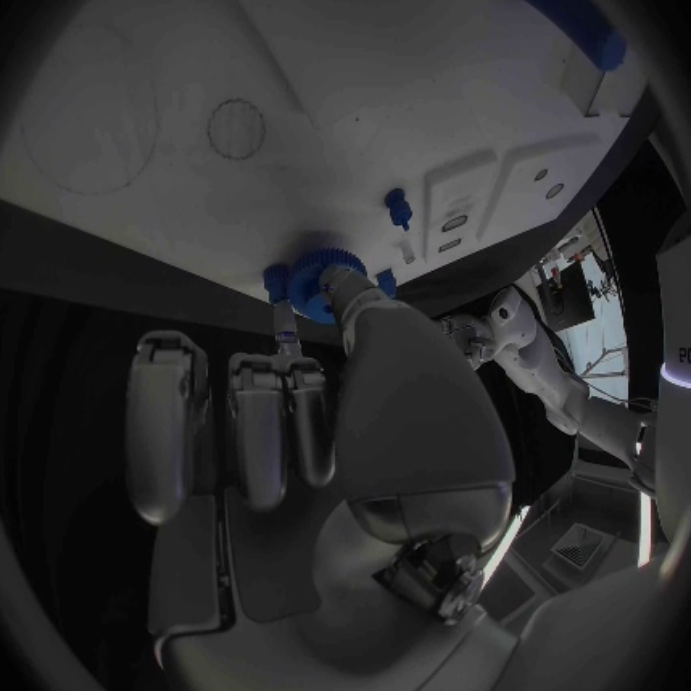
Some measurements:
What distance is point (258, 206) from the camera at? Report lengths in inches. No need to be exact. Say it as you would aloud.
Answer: four inches
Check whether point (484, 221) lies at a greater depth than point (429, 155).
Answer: yes
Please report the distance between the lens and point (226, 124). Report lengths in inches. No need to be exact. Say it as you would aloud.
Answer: two inches
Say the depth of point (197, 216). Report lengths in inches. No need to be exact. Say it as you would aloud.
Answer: three inches
